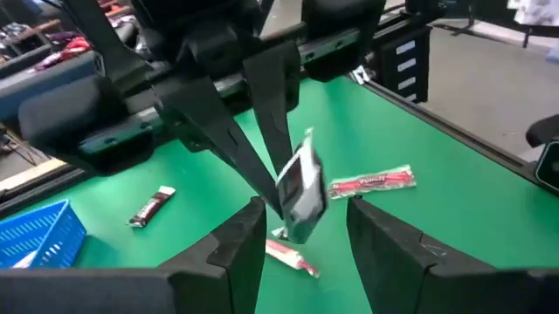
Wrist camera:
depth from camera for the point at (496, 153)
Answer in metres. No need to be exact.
About 0.29 m
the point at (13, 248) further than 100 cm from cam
No
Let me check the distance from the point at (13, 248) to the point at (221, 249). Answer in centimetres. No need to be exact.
About 49 cm
